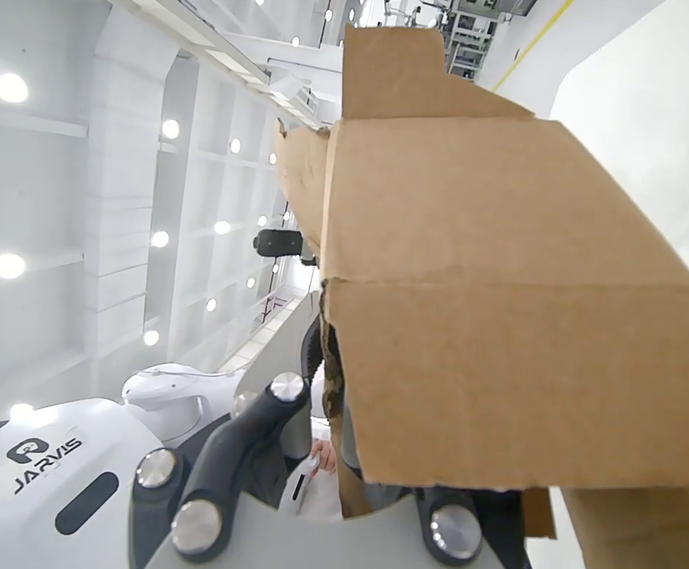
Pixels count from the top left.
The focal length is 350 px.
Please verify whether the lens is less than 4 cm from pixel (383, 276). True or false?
False
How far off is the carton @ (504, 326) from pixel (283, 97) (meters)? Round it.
About 5.43 m apart.
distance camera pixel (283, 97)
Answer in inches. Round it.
I'd estimate 187 in.
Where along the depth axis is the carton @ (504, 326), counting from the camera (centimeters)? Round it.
About 6 cm from the camera.
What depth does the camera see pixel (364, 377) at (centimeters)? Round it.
It's about 6 cm away.
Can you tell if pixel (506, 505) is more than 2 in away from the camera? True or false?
True
